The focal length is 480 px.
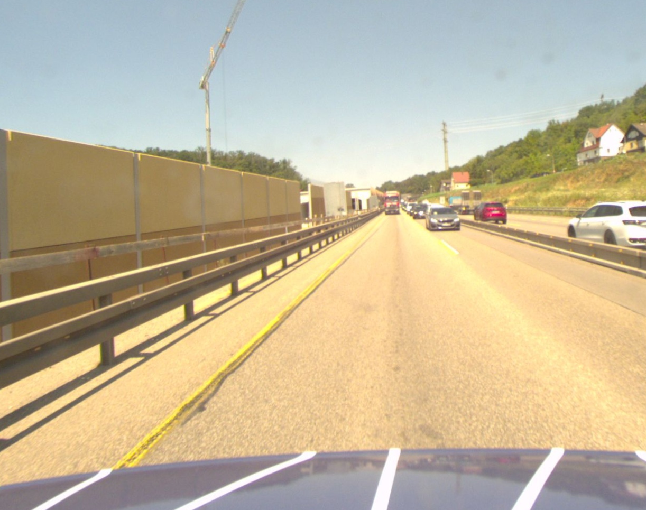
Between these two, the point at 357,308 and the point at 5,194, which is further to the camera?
the point at 5,194

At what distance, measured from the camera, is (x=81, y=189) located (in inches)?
515

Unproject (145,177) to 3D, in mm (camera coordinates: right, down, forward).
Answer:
(-5375, -2499, 15975)

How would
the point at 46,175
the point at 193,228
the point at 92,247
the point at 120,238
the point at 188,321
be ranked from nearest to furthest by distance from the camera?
the point at 188,321, the point at 46,175, the point at 92,247, the point at 120,238, the point at 193,228

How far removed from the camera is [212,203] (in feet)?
69.9

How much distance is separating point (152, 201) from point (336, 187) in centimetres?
1401

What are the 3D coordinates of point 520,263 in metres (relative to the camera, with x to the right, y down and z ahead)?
(5.28, 0.23, 12.09)

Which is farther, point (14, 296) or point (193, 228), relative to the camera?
point (193, 228)

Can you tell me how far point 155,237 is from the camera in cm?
1668

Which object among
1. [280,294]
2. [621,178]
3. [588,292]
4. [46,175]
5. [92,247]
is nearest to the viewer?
[588,292]

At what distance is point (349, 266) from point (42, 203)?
740 cm

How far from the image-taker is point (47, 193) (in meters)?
11.9

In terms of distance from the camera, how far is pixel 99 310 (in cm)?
531

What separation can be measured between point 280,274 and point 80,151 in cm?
585

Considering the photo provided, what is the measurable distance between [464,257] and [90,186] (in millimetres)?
10381

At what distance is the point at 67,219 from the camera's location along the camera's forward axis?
1258 centimetres

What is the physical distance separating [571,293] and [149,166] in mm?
13282

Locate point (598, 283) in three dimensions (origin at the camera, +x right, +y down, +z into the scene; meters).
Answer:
(5.43, 0.58, 8.79)

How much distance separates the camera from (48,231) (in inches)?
470

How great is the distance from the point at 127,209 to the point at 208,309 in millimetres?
7532

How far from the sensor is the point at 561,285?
8747mm

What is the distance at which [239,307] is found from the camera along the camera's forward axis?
350 inches

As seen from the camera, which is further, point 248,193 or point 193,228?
point 248,193
